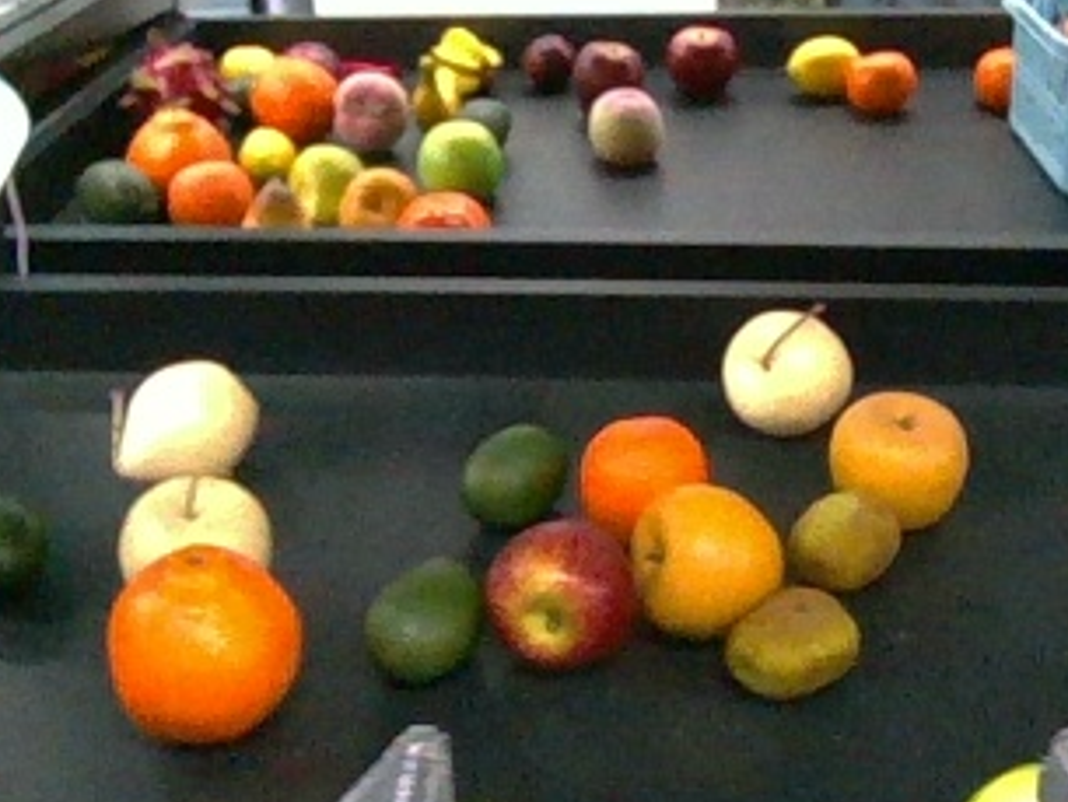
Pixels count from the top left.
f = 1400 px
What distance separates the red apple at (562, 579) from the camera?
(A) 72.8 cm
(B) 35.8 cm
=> A
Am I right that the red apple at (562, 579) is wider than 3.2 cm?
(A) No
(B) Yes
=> B
